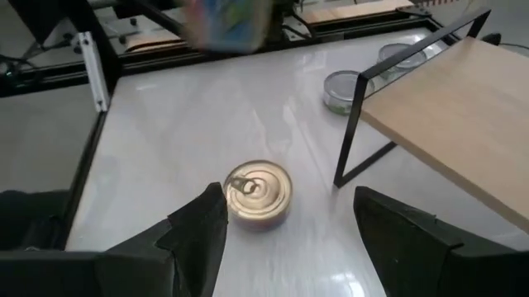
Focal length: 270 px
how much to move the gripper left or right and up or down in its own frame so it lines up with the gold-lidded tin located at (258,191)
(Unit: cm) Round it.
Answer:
Left: 2cm; down: 11cm.
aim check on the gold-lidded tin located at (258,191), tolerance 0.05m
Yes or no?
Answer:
no
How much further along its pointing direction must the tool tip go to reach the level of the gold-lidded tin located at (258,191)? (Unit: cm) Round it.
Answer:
Roughly 20cm.
